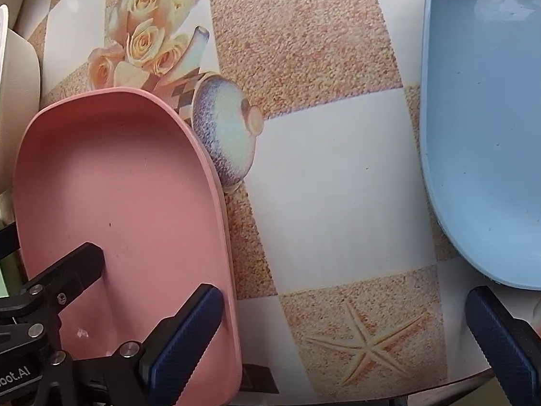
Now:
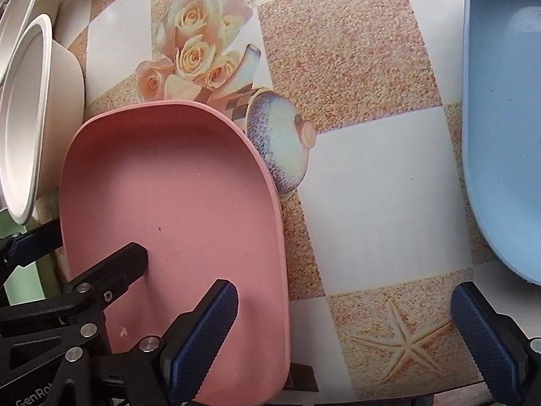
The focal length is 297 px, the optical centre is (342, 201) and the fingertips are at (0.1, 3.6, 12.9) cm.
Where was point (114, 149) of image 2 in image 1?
[64, 142]
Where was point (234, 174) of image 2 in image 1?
[179, 166]
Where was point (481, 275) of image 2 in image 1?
[445, 272]
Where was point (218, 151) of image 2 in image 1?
[163, 141]
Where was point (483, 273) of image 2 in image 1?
[447, 270]
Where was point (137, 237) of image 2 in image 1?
[91, 236]
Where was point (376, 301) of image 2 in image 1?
[331, 301]
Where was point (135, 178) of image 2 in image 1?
[85, 172]
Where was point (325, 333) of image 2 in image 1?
[279, 334]
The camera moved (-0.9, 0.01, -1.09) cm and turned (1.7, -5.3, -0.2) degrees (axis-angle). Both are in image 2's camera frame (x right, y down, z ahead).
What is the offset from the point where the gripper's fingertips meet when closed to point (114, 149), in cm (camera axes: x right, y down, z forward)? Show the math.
Same point in image 1: (64, 142)
Lens distortion: too large to triangulate
Estimated depth ≈ 13.4 cm
Right of the camera ≈ -13.4 cm
Down from the camera ≈ -3.0 cm
Offset = (right, down, depth) − fingertips = (-13.4, -3.0, 13.4) − (0.1, 3.6, 12.9) = (-13.5, -6.6, 0.5) cm
If I closed now, would that point be between the fingertips? no
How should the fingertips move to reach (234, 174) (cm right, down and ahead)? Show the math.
Same point in image 1: (179, 166)
Lens distortion: too large to triangulate
Estimated depth ≈ 12.5 cm
Right of the camera ≈ -4.8 cm
Down from the camera ≈ -1.2 cm
Offset = (right, down, depth) − fingertips = (-4.8, -1.2, 12.5) − (0.1, 3.6, 12.9) = (-4.9, -4.8, -0.4) cm
If I closed now, would that point be between the fingertips? no
